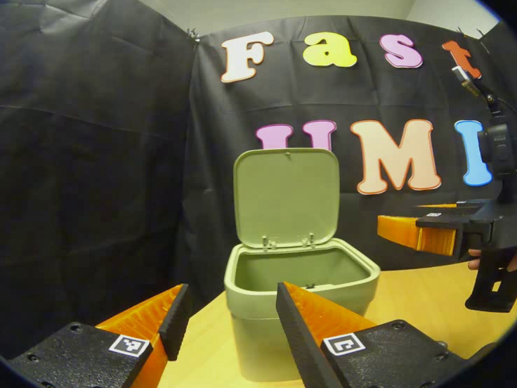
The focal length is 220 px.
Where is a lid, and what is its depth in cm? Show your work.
Location: (286, 178)
Edges: (234, 199), (339, 195)
Size in pixels = √((339 − 234)² + (199 − 195)²) = 105 px
Physical size ≈ 19.1 cm
Distance = focal length × physical size ÷ size in pixels = 220 × 19.1 ÷ 105 = 40.0 cm
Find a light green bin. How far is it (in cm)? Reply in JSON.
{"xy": [289, 250], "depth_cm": 38.8}
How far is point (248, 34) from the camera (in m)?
0.844
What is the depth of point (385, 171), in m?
0.654
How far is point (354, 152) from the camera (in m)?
0.699
